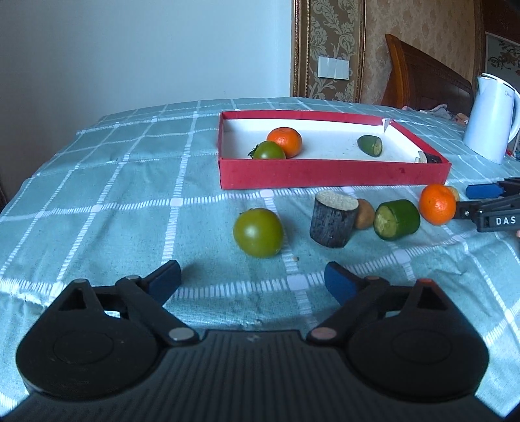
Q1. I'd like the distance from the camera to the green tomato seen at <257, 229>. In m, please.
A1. Depth: 0.157m.

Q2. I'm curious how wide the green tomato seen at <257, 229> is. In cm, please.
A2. Looks like 3.4cm.

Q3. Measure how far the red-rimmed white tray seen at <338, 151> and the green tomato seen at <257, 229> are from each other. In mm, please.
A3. Just about 231mm.

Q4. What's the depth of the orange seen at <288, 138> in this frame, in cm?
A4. 28.4cm, roughly.

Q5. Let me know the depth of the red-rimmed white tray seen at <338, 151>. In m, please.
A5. Estimated at 0.331m.

